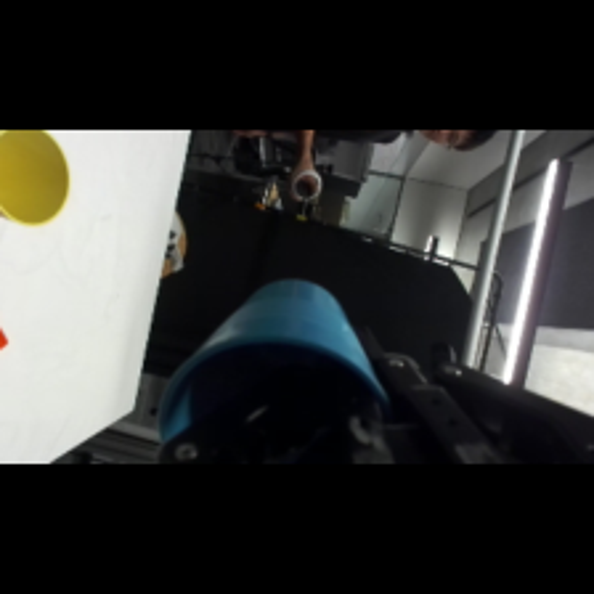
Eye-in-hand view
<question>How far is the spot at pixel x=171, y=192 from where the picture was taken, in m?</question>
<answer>It's roughly 0.620 meters from the lens.</answer>
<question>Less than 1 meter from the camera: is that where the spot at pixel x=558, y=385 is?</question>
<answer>No</answer>
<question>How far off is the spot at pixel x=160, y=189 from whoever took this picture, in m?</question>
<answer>That's 0.581 meters.</answer>
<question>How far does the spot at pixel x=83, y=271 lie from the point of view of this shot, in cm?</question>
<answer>Approximately 43.6 centimeters.</answer>
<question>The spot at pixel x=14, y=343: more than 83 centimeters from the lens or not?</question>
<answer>No</answer>
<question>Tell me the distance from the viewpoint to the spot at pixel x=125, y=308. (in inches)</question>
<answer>Somewhere near 21.6 inches.</answer>
